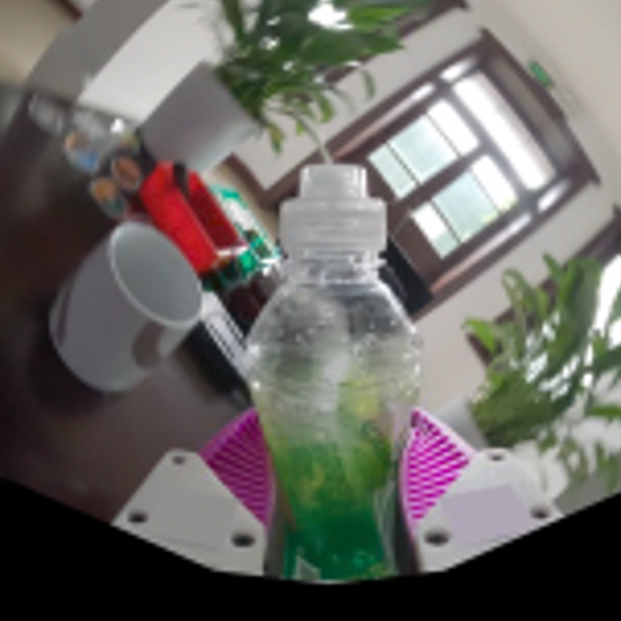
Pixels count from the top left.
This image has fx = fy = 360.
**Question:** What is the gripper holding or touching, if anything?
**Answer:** The gripper is holding a clear plastic bottle with green liquid in it.

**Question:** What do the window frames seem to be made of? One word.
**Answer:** Wood

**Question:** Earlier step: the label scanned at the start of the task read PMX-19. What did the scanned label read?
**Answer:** The scanned label read PMX-19.

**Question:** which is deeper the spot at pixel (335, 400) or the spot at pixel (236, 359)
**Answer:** the spot at pixel (236, 359)

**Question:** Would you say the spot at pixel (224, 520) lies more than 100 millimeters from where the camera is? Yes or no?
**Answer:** no

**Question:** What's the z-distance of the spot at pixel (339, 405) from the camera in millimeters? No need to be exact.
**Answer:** 90 millimeters

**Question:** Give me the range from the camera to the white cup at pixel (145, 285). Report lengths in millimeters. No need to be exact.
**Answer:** 257 millimeters

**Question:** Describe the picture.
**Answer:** A gripper with ribbed magenta fingers holds a clear bottle of green liquid near a dark table with a white cup and a red object on it, with leafy plants and a window in the background.

